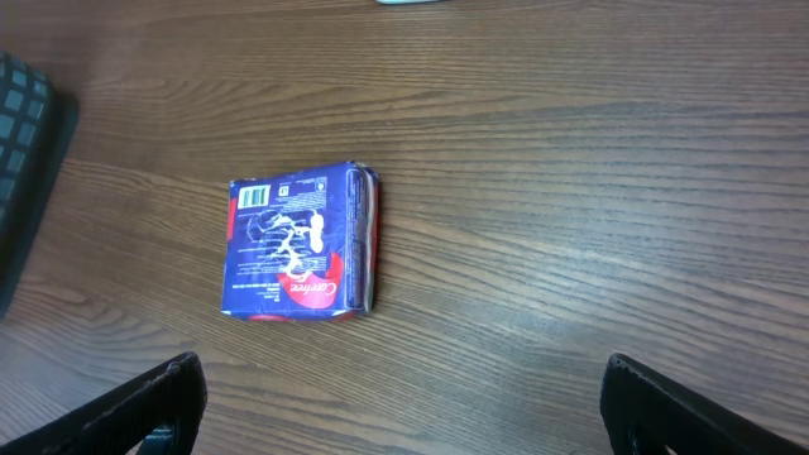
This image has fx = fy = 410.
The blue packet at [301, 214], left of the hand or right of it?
left

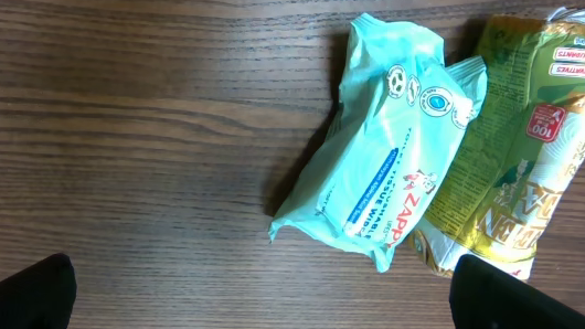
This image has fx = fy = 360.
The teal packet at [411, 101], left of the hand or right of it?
right

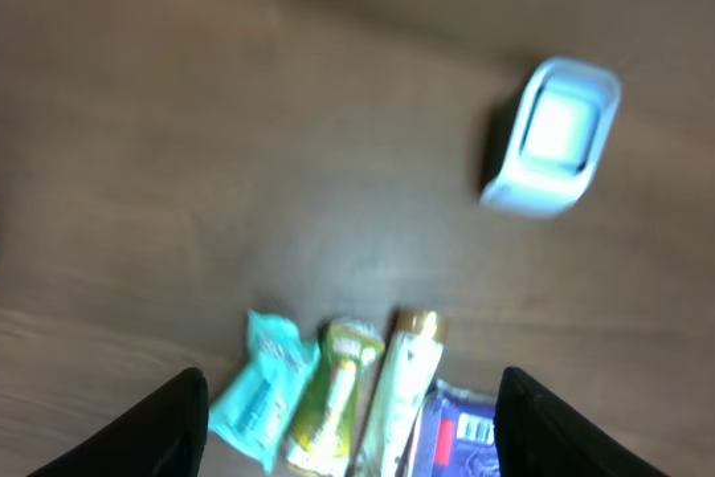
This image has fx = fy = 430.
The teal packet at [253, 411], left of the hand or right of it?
left

